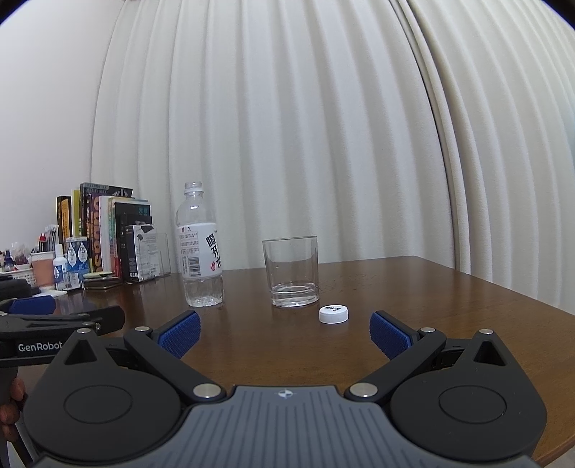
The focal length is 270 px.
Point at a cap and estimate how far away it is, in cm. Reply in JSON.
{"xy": [330, 314], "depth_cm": 24.8}
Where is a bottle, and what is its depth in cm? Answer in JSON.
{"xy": [196, 229], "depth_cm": 35.0}
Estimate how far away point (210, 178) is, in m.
0.790
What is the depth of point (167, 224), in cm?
82.2
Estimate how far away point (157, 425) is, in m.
0.042
